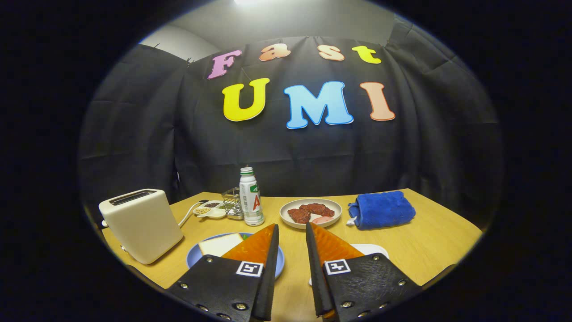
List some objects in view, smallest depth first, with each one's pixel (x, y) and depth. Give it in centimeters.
1. blue plate: [195, 254], 20.3 cm
2. white plate: [366, 249], 22.0 cm
3. blue towel: [372, 211], 32.4 cm
4. white bottle: [249, 192], 39.6 cm
5. brown meat piece: [303, 216], 42.3 cm
6. metal wire rack: [231, 202], 46.2 cm
7. brown meat piece: [319, 209], 47.1 cm
8. white plate: [333, 205], 47.9 cm
9. white divided dish: [217, 212], 48.2 cm
10. colorful letter: [380, 111], 65.1 cm
11. colorful letter: [330, 95], 68.8 cm
12. colorful letter: [232, 111], 77.4 cm

